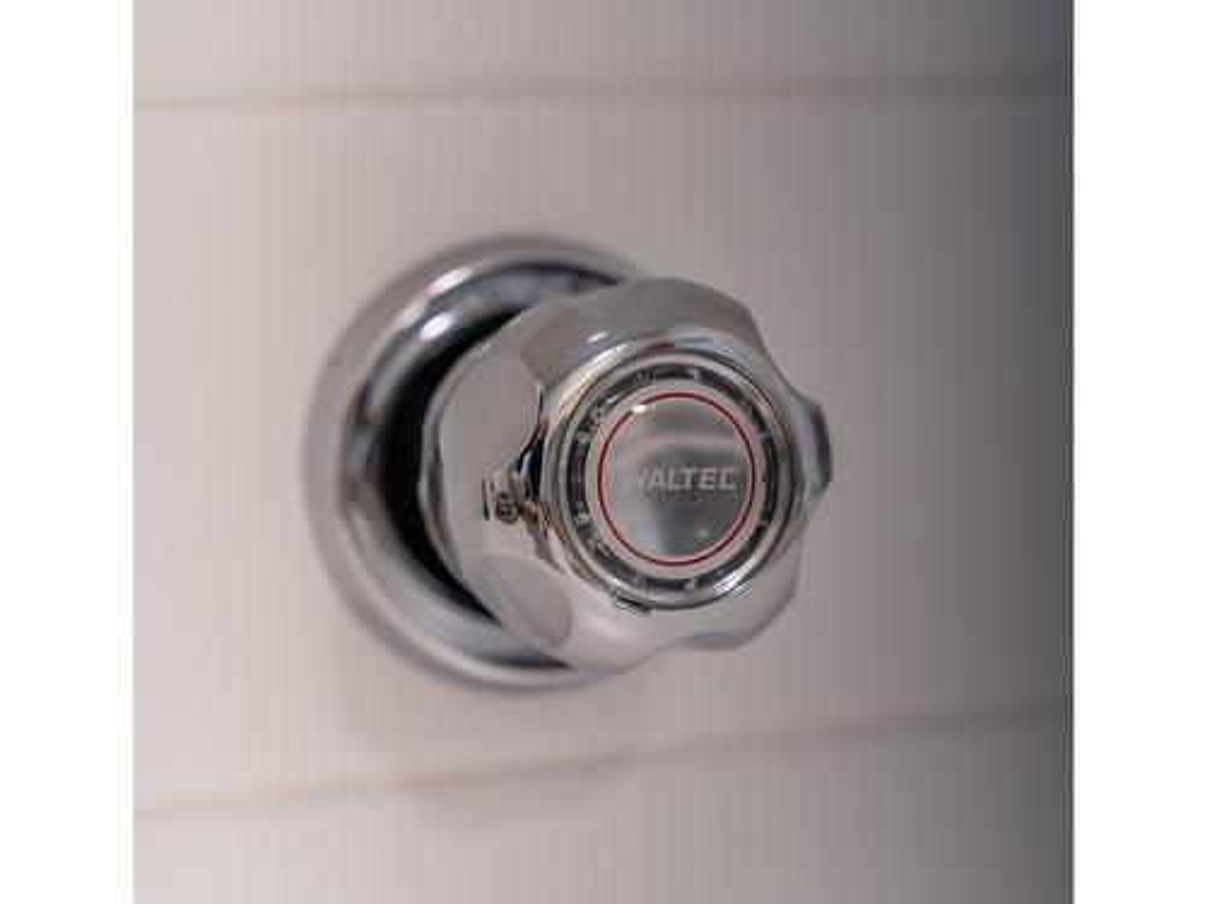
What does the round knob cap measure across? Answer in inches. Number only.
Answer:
2.2
